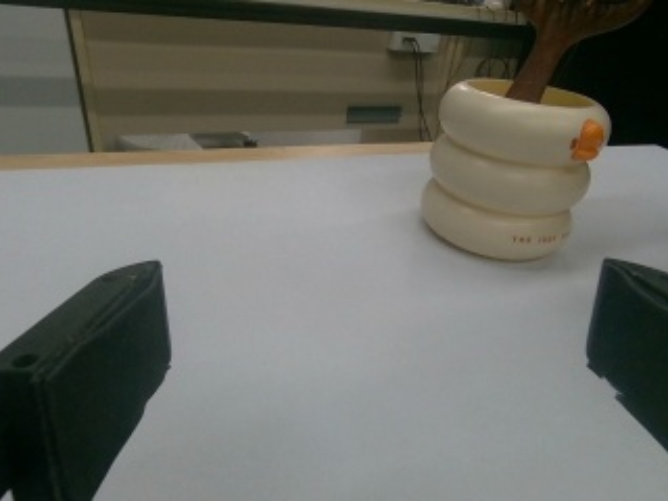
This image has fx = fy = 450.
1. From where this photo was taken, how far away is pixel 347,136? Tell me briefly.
From the viewpoint of this photo, pixel 347,136 is 1603 millimetres away.
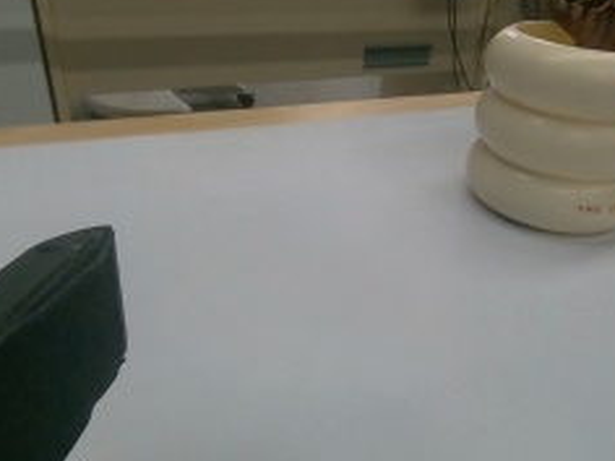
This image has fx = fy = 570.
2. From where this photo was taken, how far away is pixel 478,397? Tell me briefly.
From the viewpoint of this photo, pixel 478,397 is 206 millimetres away.
